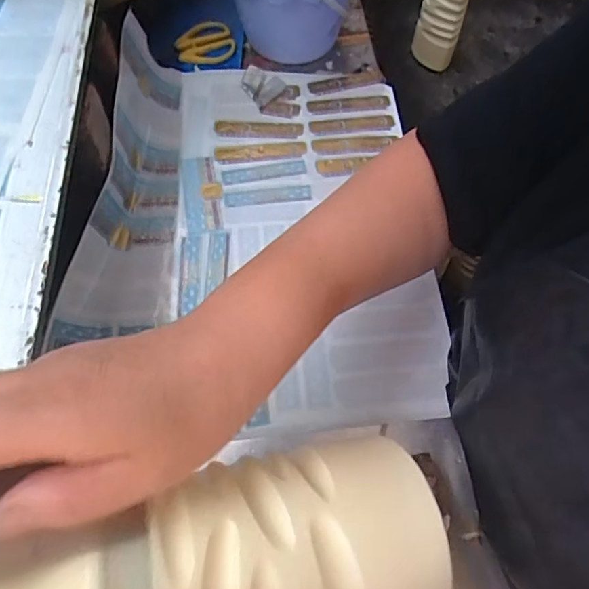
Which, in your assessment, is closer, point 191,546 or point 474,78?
point 191,546

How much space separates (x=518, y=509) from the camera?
26.9 cm

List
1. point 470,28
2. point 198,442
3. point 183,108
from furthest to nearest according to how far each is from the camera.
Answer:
point 470,28 > point 183,108 > point 198,442

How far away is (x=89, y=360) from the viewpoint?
0.714 ft

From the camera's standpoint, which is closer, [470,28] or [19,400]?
[19,400]

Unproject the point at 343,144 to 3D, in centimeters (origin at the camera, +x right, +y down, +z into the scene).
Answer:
(5.2, -15.9, 54.7)

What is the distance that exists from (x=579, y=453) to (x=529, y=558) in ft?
0.240

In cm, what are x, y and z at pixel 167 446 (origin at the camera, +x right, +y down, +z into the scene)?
(-4.9, 5.9, 21.4)

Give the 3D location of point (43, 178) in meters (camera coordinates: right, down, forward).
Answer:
(-0.165, -0.077, 0.362)

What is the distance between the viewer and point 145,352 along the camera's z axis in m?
0.230

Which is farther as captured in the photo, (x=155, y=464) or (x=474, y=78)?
(x=474, y=78)

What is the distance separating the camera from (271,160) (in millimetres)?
534

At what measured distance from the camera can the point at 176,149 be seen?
54.8 centimetres

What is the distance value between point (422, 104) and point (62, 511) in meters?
0.944

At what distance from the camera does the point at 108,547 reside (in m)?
0.227

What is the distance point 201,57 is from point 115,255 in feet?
0.875

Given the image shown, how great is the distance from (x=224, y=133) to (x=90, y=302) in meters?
0.226

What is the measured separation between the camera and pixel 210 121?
0.571m

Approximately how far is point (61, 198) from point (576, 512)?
1.151ft

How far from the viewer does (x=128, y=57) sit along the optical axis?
50.8 cm

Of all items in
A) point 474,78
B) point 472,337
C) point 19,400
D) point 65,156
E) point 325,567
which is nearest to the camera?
point 19,400

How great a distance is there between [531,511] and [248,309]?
17.6cm

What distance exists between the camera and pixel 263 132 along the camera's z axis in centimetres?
55.6
